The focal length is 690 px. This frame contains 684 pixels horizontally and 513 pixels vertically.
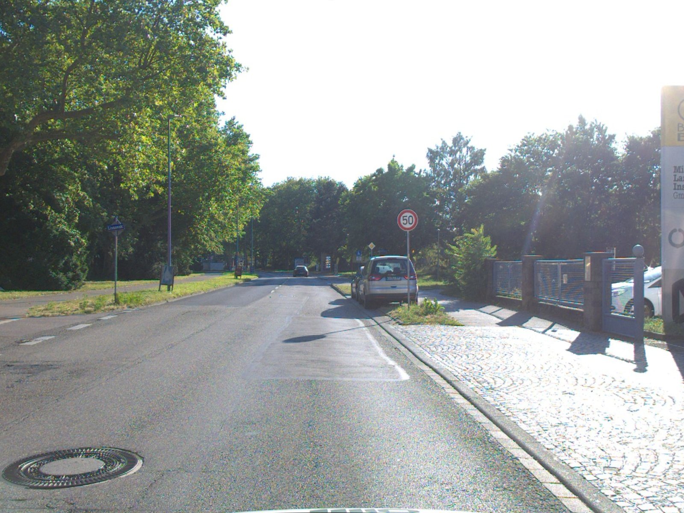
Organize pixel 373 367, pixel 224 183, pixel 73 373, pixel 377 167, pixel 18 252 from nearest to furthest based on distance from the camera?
1. pixel 73 373
2. pixel 373 367
3. pixel 18 252
4. pixel 224 183
5. pixel 377 167

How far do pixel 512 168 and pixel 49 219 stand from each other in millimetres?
33088

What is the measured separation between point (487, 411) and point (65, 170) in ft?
106

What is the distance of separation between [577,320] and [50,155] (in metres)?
28.2

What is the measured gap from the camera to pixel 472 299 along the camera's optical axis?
2588cm

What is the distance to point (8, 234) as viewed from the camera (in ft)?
115

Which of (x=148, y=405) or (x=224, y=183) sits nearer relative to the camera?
(x=148, y=405)

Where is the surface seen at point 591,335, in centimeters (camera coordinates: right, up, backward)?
(484, -146, -1352)

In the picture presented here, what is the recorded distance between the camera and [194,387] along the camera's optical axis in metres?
8.11

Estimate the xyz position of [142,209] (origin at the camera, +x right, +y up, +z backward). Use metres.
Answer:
(-16.78, 3.76, -57.69)

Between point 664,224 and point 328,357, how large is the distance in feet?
28.1

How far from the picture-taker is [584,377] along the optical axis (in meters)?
8.77

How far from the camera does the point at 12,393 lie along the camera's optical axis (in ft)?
25.2

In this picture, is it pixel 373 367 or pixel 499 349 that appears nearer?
pixel 373 367

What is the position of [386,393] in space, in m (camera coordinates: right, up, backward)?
(0.51, -1.50, -7.95)

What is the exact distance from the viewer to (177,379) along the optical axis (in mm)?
8673

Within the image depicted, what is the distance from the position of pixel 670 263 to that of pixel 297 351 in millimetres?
8662

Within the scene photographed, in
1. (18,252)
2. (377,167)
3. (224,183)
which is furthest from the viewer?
(377,167)

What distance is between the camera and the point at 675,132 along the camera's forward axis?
14.9 metres

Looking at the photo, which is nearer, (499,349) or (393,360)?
(393,360)

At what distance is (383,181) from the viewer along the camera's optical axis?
77.6m

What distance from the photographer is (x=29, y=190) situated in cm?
3680

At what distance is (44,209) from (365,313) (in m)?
19.4
